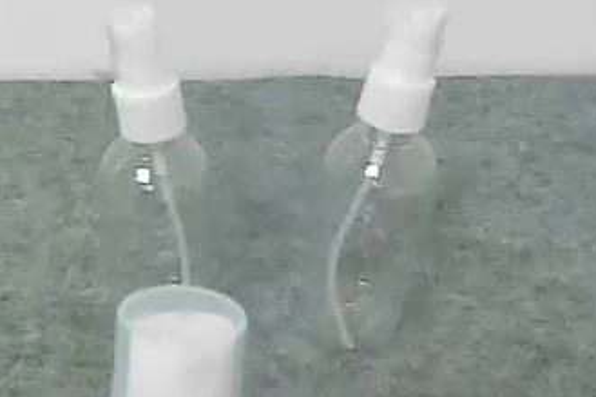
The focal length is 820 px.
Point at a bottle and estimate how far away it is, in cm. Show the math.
Location: (154, 169)
Edges: (104, 154), (203, 154)
Apparent span = 203 - 104 = 99 px
Physical span ~ 3.0 cm
Distance from the camera = focal length * physical span / apparent span = 820 * 3.0 / 99 = 24.8 cm
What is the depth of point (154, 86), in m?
0.223
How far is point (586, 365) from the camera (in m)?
0.306
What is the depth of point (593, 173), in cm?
37.0
